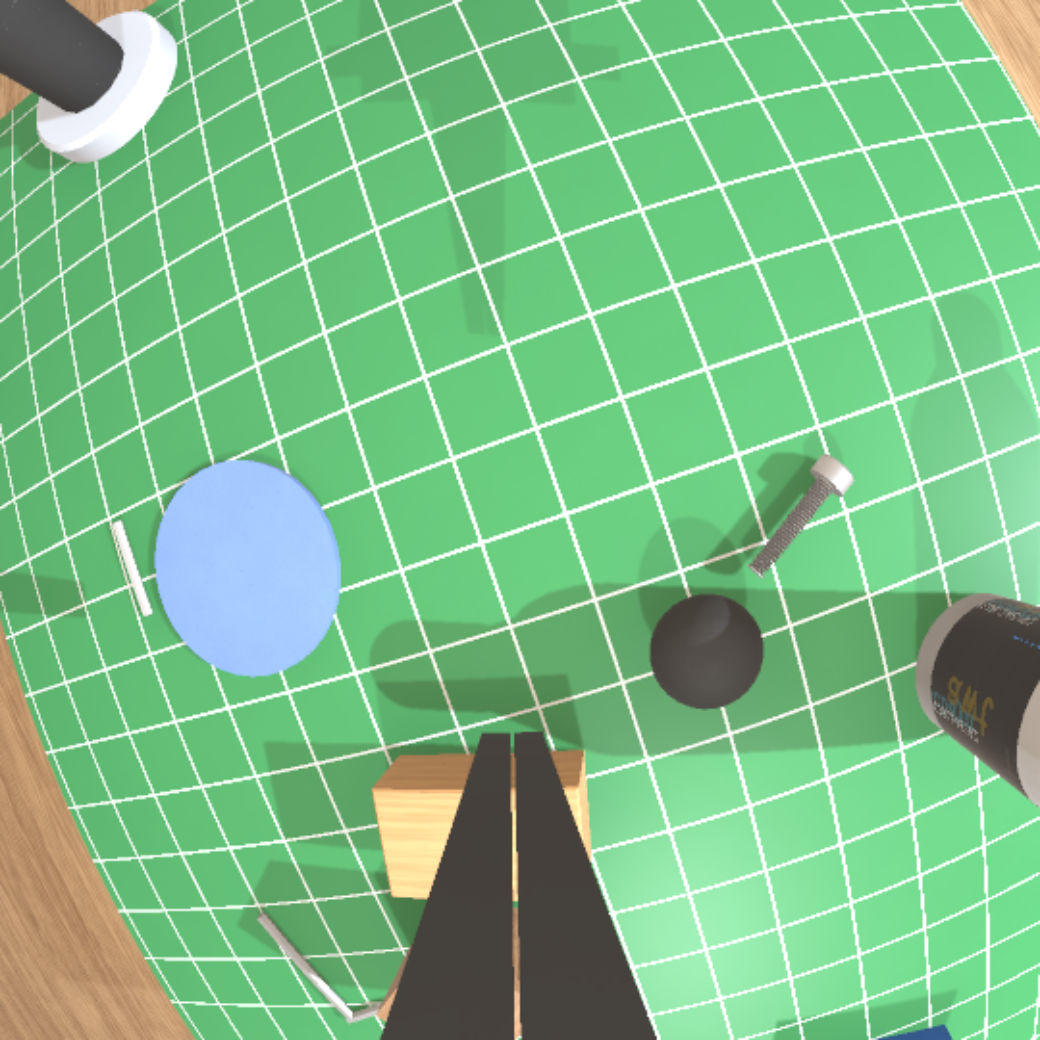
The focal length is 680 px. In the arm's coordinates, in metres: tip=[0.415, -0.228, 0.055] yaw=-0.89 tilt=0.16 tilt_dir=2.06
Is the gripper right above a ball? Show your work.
Ball: at (705, 651)
Where the gripper would land: (561, 636)
Offset right in the picture ≈ 0.049 m
Offset up in the picture ≈ 0.003 m
Picture right, in the arm's axes = (cos(yaw), sin(yaw)) = (cos(-0.89), sin(-0.89)) = (0.629, -0.777)
Picture up, in the arm's axes = (-sin(yaw), cos(yaw)) = (0.777, 0.629)
Move = offset right * picture right + offset up * picture up = 0.049 * (0.629, -0.777) + 0.003 * (0.777, 0.629) = (0.033, -0.036) m
Target = tip + move = (0.415, -0.228) + (0.033, -0.036) = (0.448, -0.264) m
Distance to move = sqrt(0.033^2 + (-0.036)^2) = 0.049 m
Lined up (within 0.02 m)? 0.049 >= 0.02, so no
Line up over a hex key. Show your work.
Hex key: at (312, 973)
Where the gripper would land: (561, 636)
Offset right in the picture ≈ -0.122 m
Offset up in the picture ≈ -0.179 m
Picture right, in the arm's axes = (cos(yaw), sin(yaw)) = (cos(-0.89), sin(-0.89)) = (0.629, -0.777)
Picture up, in the arm's axes = (-sin(yaw), cos(yaw)) = (0.777, 0.629)
Move = offset right * picture right + offset up * picture up = -0.122 * (0.629, -0.777) + (-0.179) * (0.777, 0.629) = (-0.216, -0.018) m
Target = tip + move = (0.415, -0.228) + (-0.216, -0.018) = (0.199, -0.246) m
Distance to move = sqrt((-0.216)^2 + (-0.018)^2) = 0.217 m
Already lined up (within 0.02 m)? 0.217 >= 0.02, so no
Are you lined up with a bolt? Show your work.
Bolt: at (804, 511)
Where the gripper would land: (561, 636)
Offset right in the picture ≈ 0.089 m
Offset up in the picture ≈ 0.046 m
Picture right, in the arm's axes = (cos(yaw), sin(yaw)) = (cos(-0.89), sin(-0.89)) = (0.629, -0.777)
Picture up, in the arm's axes = (-sin(yaw), cos(yaw)) = (0.777, 0.629)
Move = offset right * picture right + offset up * picture up = 0.089 * (0.629, -0.777) + 0.046 * (0.777, 0.629) = (0.092, -0.040) m
Target = tip + move = (0.415, -0.228) + (0.092, -0.040) = (0.507, -0.268) m
Distance to move = sqrt(0.092^2 + (-0.040)^2) = 0.100 m
Lined up (within 0.02 m)? 0.100 >= 0.02, so no
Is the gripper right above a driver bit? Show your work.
Driver bit: at (131, 569)
Where the gripper would land: (561, 636)
Offset right in the picture ≈ -0.192 m
Offset up in the picture ≈ 0.025 m
Picture right, in the arm's axes = (cos(yaw), sin(yaw)) = (cos(-0.89), sin(-0.89)) = (0.629, -0.777)
Picture up, in the arm's axes = (-sin(yaw), cos(yaw)) = (0.777, 0.629)
Move = offset right * picture right + offset up * picture up = -0.192 * (0.629, -0.777) + 0.025 * (0.777, 0.629) = (-0.101, 0.165) m
Target = tip + move = (0.415, -0.228) + (-0.101, 0.165) = (0.314, -0.063) m
Distance to move = sqrt((-0.101)^2 + 0.165^2) = 0.193 m
Lined up (within 0.02 m)? 0.193 >= 0.02, so no
